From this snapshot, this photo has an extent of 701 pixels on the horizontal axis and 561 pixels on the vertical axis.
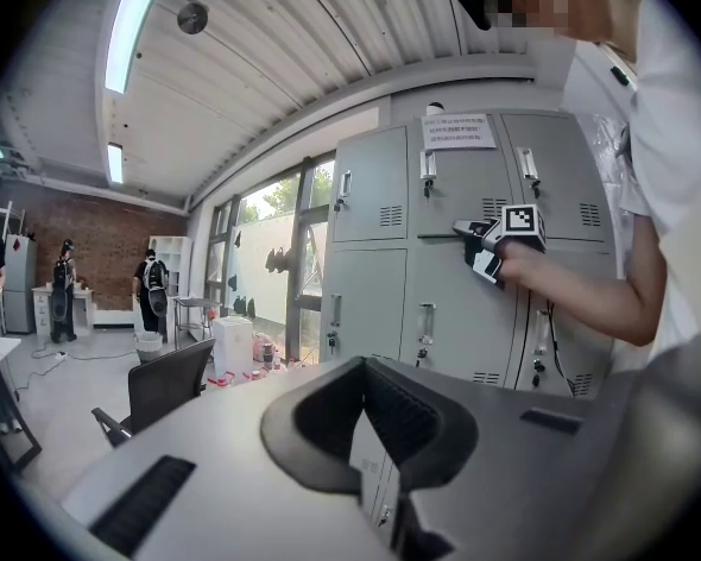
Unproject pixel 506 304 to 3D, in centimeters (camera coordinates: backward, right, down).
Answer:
(-34.6, 37.5, 6.3)

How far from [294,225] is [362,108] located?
1.21 metres

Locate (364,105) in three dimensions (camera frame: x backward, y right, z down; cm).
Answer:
(-107.4, 9.3, -140.7)

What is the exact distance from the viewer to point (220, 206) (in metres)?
2.86

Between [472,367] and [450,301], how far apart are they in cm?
18.4

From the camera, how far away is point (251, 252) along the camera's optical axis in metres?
2.15

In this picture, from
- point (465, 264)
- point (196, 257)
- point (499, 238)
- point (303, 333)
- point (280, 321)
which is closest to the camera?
point (499, 238)

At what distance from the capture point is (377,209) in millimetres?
530

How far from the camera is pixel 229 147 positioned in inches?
68.73

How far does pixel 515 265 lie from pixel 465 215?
213mm

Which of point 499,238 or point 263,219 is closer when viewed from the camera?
point 499,238

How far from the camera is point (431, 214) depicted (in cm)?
44.7

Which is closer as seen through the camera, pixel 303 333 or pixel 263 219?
pixel 303 333

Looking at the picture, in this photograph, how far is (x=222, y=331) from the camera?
131.1 centimetres

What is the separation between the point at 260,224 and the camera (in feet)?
6.82

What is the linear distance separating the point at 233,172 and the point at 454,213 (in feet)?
9.23

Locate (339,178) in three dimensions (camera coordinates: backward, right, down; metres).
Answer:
(-0.610, -0.045, -0.377)

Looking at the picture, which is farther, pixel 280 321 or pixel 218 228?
pixel 218 228

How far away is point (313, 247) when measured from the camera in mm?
1658

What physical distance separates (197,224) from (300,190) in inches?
99.70

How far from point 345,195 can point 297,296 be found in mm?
1250

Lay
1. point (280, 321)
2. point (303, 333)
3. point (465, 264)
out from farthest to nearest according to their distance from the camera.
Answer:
1. point (280, 321)
2. point (303, 333)
3. point (465, 264)

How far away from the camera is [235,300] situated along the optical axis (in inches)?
90.89
